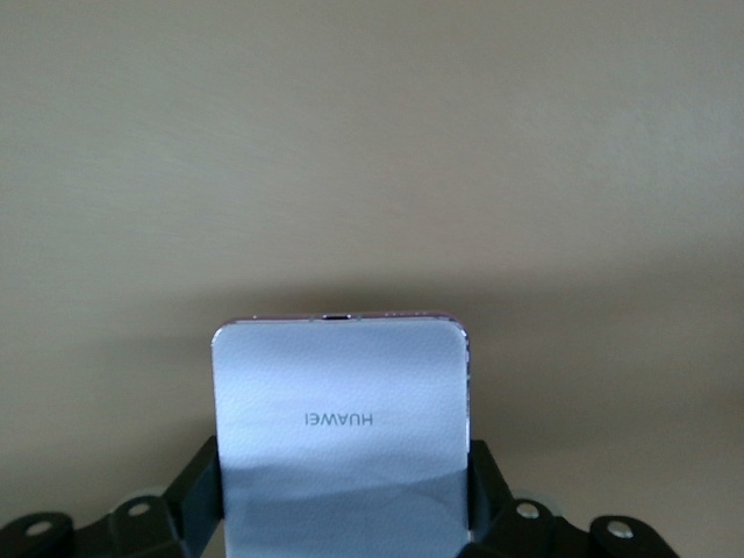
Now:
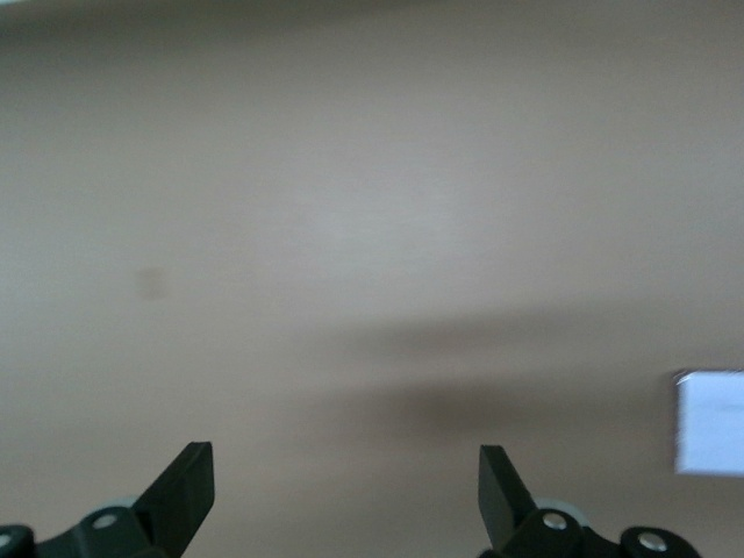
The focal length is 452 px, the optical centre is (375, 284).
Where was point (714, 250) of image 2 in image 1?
[428, 114]
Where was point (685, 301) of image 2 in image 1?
[384, 199]
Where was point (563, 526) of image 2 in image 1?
on the gripper
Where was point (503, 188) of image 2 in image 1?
out of view
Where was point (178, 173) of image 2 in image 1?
out of view
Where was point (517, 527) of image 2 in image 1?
on the gripper
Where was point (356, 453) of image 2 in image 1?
out of view
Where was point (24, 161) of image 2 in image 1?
out of view
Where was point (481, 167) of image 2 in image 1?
out of view
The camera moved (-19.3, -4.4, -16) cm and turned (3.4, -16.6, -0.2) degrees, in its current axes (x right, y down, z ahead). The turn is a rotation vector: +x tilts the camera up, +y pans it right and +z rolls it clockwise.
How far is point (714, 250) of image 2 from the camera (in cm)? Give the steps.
In image 1: (428, 114)
Lens distortion: small
Without the rotation = (428, 114) rotated by (-3.4, 16.6, 0.2) degrees = (567, 132)
Parallax in x = 567 - 714 = -147 px
Pixels from centre = 567 - 375 = 192 px
Depth = (focal length * move right - pixels from centre * move ahead) / parallax = (452 * (-19.3) - 192 * (-16)) / (-147) = (-8723.6 - (-3072)) / (-147) = -5651.6 / (-147) = 38.4 cm
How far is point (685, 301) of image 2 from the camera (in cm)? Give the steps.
In image 1: (384, 199)
Lens distortion: small
Without the rotation = (384, 199) rotated by (-3.4, 16.6, 0.2) degrees = (519, 223)
Parallax in x = 519 - 685 = -166 px
Pixels from centre = 519 - 375 = 144 px
Depth = (focal length * move right - pixels from centre * move ahead) / parallax = (452 * (-19.3) - 144 * (-16)) / (-166) = (-8723.6 - (-2304)) / (-166) = -6419.6 / (-166) = 38.7 cm
